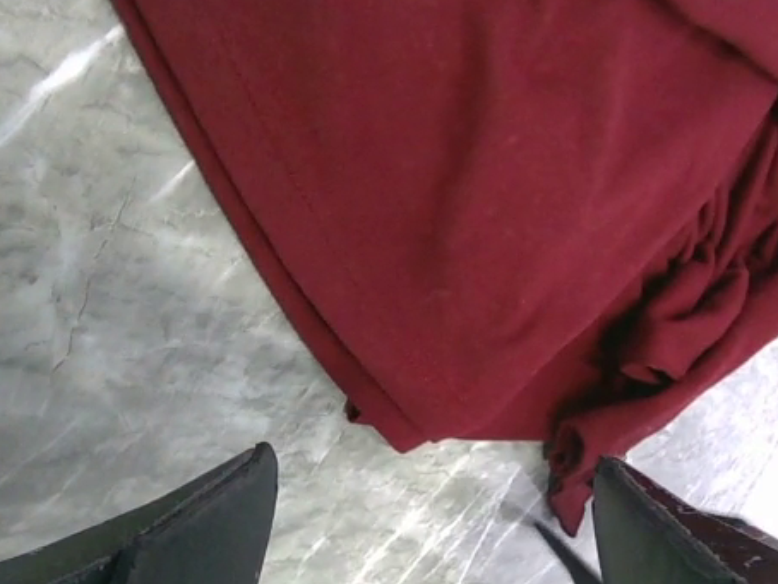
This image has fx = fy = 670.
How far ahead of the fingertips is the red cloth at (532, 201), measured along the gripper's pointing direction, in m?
0.108 m along the approach axis.

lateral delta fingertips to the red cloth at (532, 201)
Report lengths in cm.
2.9 cm to the right, approximately.

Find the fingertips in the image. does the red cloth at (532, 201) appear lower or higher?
The red cloth at (532, 201) is higher in the image.

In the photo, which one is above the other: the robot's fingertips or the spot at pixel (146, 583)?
In the photo, the robot's fingertips are above the spot at pixel (146, 583).

